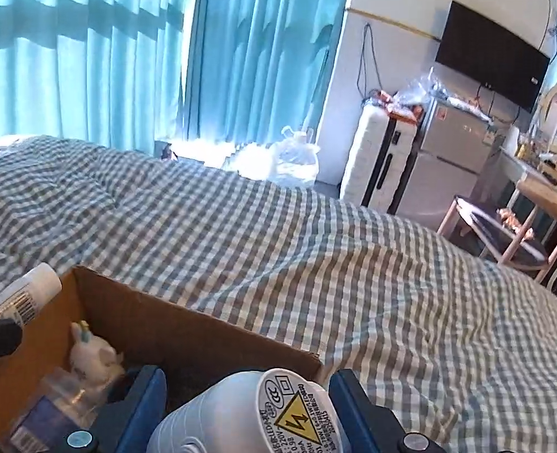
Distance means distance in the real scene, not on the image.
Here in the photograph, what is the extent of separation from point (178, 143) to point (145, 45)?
0.84 metres

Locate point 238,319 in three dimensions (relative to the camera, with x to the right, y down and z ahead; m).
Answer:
(-0.042, 0.097, 0.349)

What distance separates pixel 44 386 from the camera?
0.20 metres

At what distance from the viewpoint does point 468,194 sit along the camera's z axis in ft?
5.80

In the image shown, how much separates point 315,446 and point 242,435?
0.02 metres

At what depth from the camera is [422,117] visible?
1.70m

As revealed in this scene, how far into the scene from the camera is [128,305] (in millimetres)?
243

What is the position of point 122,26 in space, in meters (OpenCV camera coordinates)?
(-0.659, -0.937, 1.233)

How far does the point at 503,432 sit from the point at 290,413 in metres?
0.33

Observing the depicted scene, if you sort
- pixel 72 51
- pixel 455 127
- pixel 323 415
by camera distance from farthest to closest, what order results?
pixel 455 127 → pixel 72 51 → pixel 323 415

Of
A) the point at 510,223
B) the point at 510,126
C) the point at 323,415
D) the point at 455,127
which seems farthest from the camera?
the point at 510,126

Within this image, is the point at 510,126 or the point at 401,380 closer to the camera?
the point at 401,380

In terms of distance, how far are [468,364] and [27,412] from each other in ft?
1.55

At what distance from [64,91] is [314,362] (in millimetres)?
1323

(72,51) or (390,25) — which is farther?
(390,25)

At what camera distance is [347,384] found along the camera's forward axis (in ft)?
0.30

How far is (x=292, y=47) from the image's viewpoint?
78.22 inches

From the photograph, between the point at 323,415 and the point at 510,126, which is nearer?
the point at 323,415

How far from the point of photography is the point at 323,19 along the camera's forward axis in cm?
186.9

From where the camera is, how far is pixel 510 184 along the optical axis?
1.79 m

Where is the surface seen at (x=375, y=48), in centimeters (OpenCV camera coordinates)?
(59.9, -109.9, 182.6)

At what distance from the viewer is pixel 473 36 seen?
1.55 m

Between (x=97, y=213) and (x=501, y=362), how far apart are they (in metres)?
0.61
